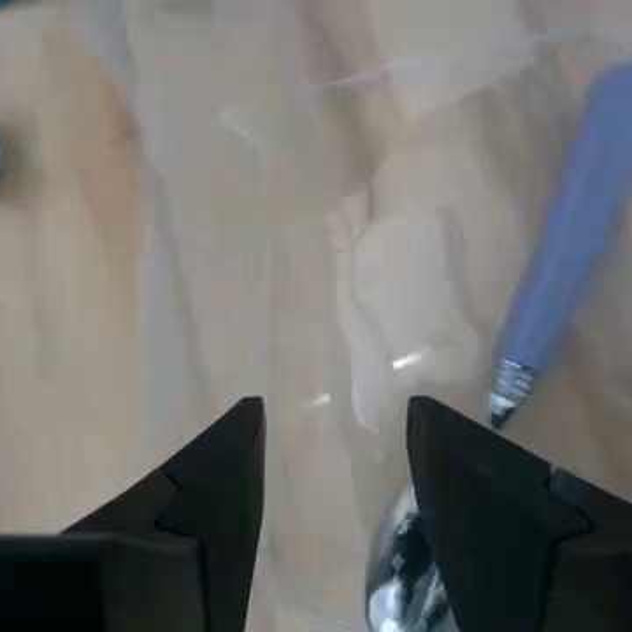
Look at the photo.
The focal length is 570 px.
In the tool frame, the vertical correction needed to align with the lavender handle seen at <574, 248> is 2.1 centimeters up.
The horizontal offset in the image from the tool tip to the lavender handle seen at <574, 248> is 6.4 centimeters to the right.
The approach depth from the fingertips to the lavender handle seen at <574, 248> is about 5.0 centimeters.
